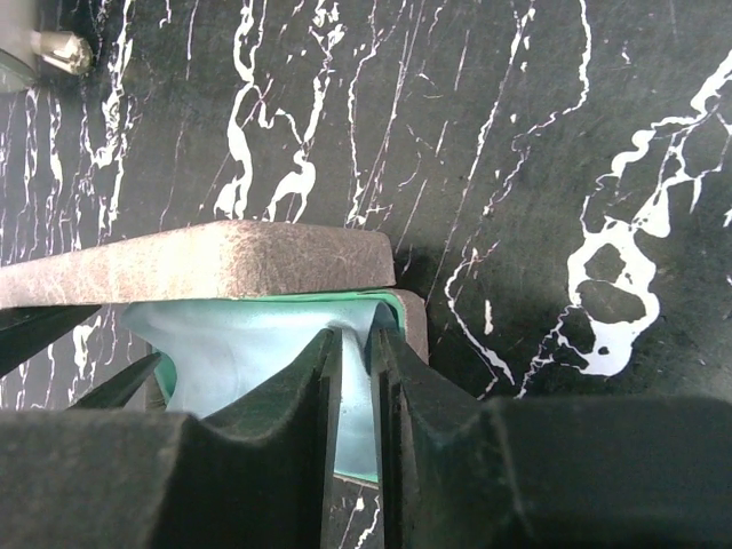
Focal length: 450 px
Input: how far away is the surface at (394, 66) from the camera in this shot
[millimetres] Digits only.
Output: 163
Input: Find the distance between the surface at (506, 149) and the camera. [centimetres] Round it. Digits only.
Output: 14
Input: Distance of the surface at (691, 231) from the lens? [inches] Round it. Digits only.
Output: 4
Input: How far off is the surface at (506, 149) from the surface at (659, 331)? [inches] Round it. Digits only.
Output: 3
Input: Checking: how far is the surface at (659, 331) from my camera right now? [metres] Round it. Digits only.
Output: 0.12
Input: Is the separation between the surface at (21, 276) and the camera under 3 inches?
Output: no
